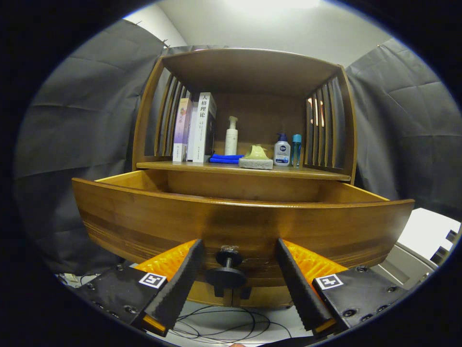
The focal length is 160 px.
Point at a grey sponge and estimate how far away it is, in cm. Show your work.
Position in the image: (263, 164)
Edge pixels: (238, 162), (272, 164)
Size in pixels = √((272 − 238)² + (164 − 162)²) = 34 px
Actual size ≈ 7.4 cm
Distance from the camera = focal length × actual size ÷ size in pixels = 160 × 7.4 ÷ 34 = 34.8 cm
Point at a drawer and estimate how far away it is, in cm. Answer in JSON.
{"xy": [152, 208], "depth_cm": 13.9}
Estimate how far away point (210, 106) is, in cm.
47.4
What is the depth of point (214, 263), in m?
0.147
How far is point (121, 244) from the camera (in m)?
0.148
